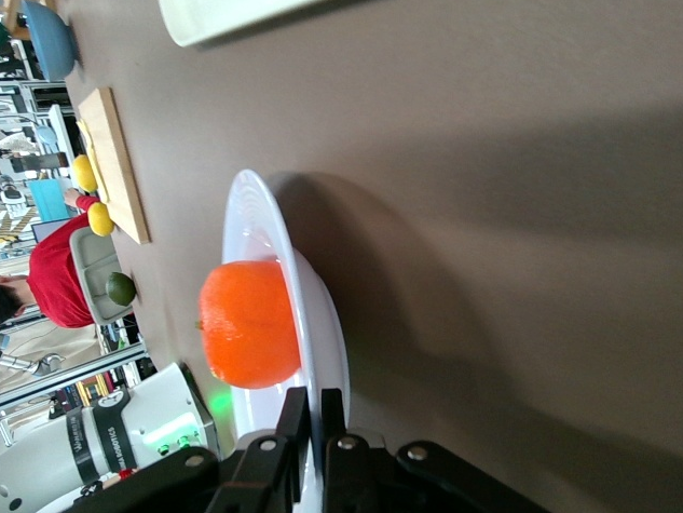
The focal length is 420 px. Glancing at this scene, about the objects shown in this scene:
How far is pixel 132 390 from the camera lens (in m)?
0.68

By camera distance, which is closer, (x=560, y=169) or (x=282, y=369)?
(x=560, y=169)

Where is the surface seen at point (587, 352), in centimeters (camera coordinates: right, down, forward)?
(7.3, 2.9, 12.3)

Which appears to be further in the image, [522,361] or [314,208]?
[314,208]

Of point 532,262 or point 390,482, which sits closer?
point 390,482

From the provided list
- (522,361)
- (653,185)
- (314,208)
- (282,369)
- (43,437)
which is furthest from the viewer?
(43,437)

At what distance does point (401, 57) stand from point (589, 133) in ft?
0.24

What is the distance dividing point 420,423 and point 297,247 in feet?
0.40

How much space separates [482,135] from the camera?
0.436 feet

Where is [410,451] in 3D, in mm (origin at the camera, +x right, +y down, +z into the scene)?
(18, 52, 111)

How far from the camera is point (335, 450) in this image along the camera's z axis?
11.4 cm

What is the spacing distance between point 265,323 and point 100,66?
62.5 cm

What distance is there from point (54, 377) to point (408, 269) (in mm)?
1355

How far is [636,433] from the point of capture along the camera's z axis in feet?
0.39

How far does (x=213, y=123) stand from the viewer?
31.6 centimetres

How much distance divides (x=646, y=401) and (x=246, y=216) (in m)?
0.19

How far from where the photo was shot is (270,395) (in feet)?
0.95

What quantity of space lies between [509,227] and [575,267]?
23mm

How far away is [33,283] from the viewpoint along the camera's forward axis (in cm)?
160.7

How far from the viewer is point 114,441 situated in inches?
24.44

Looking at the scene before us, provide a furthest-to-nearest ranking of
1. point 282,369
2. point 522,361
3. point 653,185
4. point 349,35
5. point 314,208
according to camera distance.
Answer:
point 314,208 → point 282,369 → point 349,35 → point 522,361 → point 653,185

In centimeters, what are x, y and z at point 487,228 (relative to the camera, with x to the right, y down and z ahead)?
(4.9, -1.0, 14.1)

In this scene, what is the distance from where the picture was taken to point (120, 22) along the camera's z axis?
46.1 centimetres
